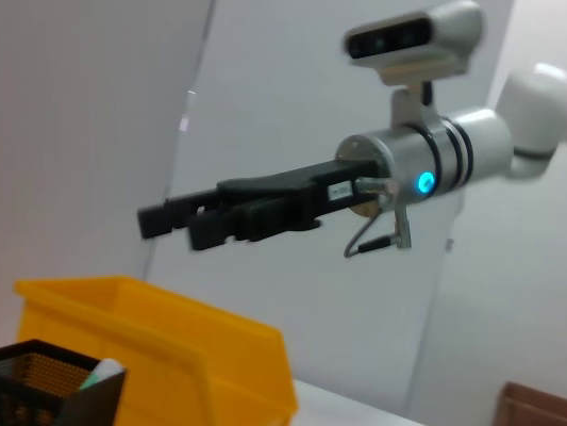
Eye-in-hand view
Compute the norm of the vector from the point at column 498, row 15 to the trash can near column 167, row 361.
about 633 millimetres
Checking: how far is the trash can near column 167, row 361 from my camera right now?
about 470 millimetres
Can you measure the point at column 312, row 99 to the point at column 536, row 39?
about 1423 millimetres
Is the point at column 536, row 39 further back in the scene than the point at column 377, row 316?
yes
